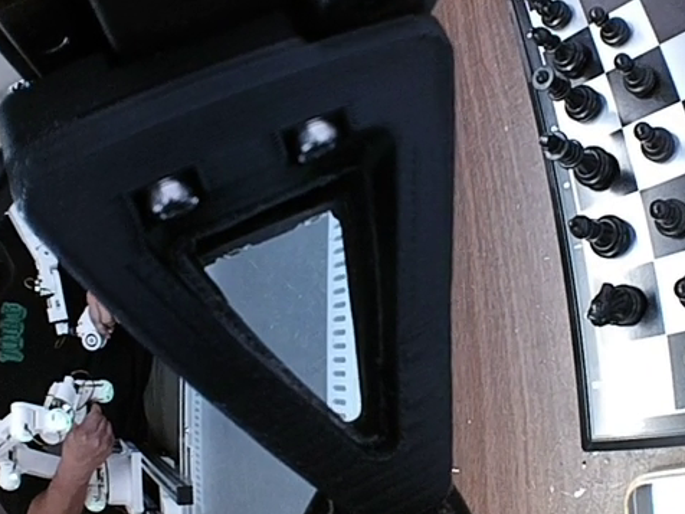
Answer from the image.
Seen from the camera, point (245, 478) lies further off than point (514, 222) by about 9.5 inches.
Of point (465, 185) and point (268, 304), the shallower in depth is point (465, 185).
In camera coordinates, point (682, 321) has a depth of 6.3 inches.
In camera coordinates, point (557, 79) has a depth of 7.3 inches.
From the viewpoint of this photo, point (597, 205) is 7.9 inches away.
